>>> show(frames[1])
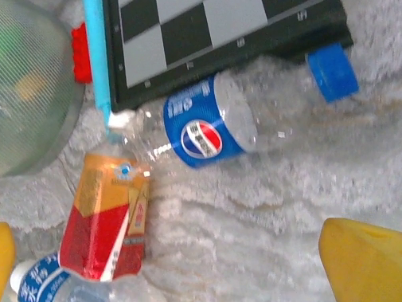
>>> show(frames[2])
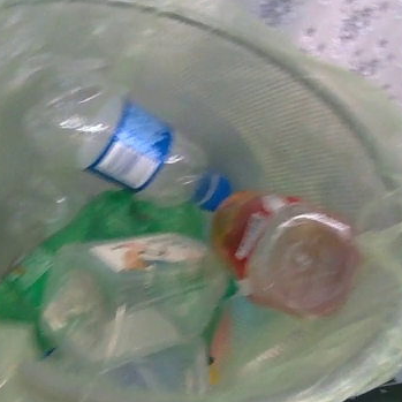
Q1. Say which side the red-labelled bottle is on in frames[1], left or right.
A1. Left.

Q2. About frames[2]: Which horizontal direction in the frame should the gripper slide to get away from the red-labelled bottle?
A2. Left.

